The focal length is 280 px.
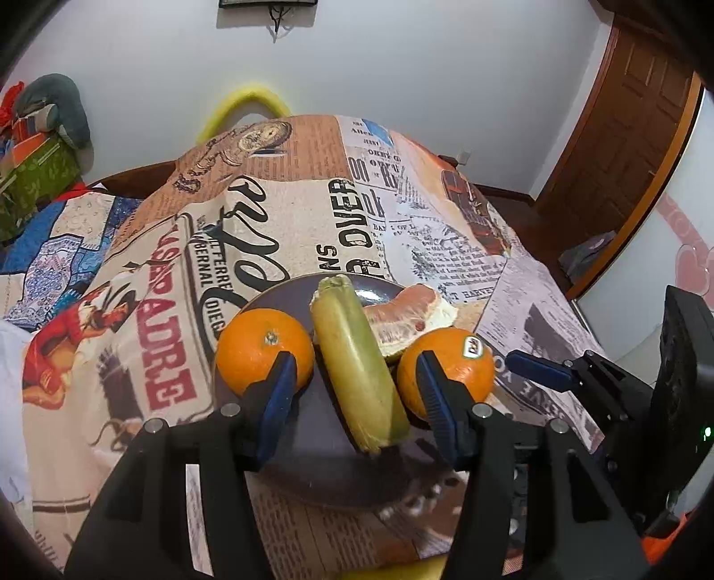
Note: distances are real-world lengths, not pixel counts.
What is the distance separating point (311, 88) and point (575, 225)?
1908 mm

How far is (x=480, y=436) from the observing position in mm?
65

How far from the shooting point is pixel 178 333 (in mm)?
183

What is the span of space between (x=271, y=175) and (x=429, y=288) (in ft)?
0.860

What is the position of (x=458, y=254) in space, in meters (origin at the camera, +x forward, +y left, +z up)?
(0.332, -0.127, 0.042)

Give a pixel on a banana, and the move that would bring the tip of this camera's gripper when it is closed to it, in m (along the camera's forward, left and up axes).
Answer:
(357, 357), offset (0.023, 0.000, -0.005)

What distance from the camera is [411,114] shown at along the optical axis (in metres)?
1.222

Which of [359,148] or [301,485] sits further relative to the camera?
[359,148]

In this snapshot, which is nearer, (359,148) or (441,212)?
(441,212)

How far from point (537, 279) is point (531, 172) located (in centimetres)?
200.5

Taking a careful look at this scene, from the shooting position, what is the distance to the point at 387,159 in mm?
449

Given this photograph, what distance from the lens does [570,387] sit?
0.134 m

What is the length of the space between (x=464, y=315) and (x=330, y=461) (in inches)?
7.03

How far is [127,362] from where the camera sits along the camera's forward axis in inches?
5.76

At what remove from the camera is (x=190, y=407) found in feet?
0.476

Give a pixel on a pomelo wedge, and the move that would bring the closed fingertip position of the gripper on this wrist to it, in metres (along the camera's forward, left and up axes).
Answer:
[406,312], offset (0.084, -0.039, 0.015)

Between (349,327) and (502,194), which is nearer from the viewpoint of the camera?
(349,327)

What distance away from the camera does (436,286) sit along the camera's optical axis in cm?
27.8

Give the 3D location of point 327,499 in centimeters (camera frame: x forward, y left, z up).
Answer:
(12.2, 1.7, -12.1)
